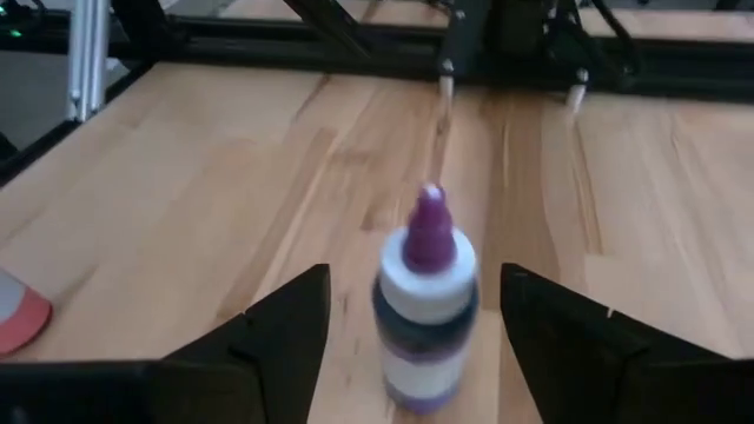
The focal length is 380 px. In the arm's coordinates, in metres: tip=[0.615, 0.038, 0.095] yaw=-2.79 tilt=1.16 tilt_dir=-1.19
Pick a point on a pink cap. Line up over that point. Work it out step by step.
Pink cap: at (430, 243)
Where the gripper would land: (420, 277)
Gap right in the image ≈ 0.002 m
Gap up in the image ≈ 0.000 m
Image right, in the arm's axes = (cos(yaw), sin(yaw)) = (cos(-2.79), sin(-2.79)) = (-0.939, -0.344)
Image up, in the arm's axes = (-sin(yaw), cos(yaw)) = (0.344, -0.939)
Move = gap right × image right + gap up × image up = 0.002 × (-0.939, -0.344) + 0.000 × (0.344, -0.939) = (-0.002, -0.001) m
New position = tip + move = (0.615, 0.038) + (-0.002, -0.001) = (0.613, 0.037) m
Distance to move = √((-0.002)² + (-0.001)²) = 0.002 m
Lined up before moving (within 0.02 m)? 0.002 < 0.02, so yes
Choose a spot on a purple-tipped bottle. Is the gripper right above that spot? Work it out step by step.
Purple-tipped bottle: at (425, 292)
Where the gripper would land: (420, 277)
Gap right in the image ≈ 0.001 m
Gap up in the image ≈ -0.007 m
Image right, in the arm's axes = (cos(yaw), sin(yaw)) = (cos(-2.79), sin(-2.79)) = (-0.939, -0.344)
Image up, in the arm's axes = (-sin(yaw), cos(yaw)) = (0.344, -0.939)
Move = gap right × image right + gap up × image up = 0.001 × (-0.939, -0.344) + (-0.007) × (0.344, -0.939) = (-0.003, 0.006) m
New position = tip + move = (0.615, 0.038) + (-0.003, 0.006) = (0.612, 0.044) m
Distance to move = √((-0.003)² + 0.006²) = 0.007 m
Lined up (within 0.02 m)? 0.007 < 0.02, so yes
